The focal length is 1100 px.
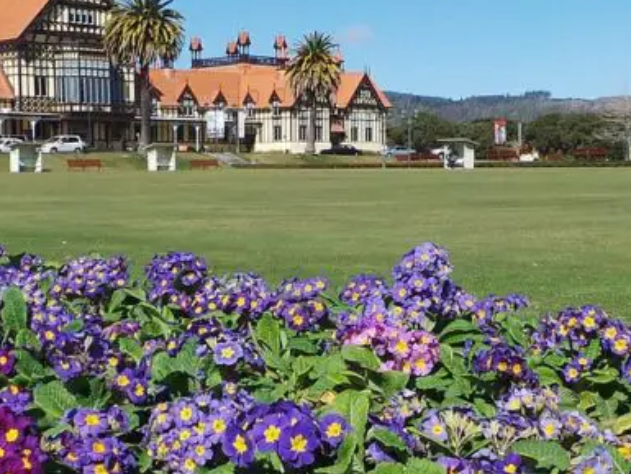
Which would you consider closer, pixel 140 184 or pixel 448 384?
pixel 448 384

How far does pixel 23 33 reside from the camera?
71.6 m

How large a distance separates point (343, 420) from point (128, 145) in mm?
75766

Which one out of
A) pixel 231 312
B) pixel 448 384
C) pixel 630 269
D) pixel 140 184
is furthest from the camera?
pixel 140 184

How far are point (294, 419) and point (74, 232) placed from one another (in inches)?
439

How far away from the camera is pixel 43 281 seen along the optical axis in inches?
220

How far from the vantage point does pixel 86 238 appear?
12437mm

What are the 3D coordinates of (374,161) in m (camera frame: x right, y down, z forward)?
(3.92, -4.97, 72.91)

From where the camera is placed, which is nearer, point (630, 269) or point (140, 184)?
point (630, 269)

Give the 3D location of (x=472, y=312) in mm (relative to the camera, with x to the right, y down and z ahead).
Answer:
(690, 332, 4805)

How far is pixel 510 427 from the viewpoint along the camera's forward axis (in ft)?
9.91

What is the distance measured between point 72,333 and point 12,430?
156 centimetres

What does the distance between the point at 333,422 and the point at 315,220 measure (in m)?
12.9

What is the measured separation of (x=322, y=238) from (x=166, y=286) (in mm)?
7232

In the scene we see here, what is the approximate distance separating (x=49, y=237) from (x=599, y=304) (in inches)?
290

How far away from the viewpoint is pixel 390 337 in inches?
156

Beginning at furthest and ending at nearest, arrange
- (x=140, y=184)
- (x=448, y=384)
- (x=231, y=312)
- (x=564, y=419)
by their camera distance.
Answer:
(x=140, y=184) → (x=231, y=312) → (x=448, y=384) → (x=564, y=419)

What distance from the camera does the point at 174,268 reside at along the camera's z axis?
216 inches

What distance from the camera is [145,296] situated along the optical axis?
208 inches

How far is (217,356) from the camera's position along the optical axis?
12.0 feet

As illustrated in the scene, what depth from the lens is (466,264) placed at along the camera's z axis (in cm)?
985

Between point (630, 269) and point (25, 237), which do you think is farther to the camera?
point (25, 237)

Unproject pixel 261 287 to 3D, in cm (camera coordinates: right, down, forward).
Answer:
(-24, 23, 495)
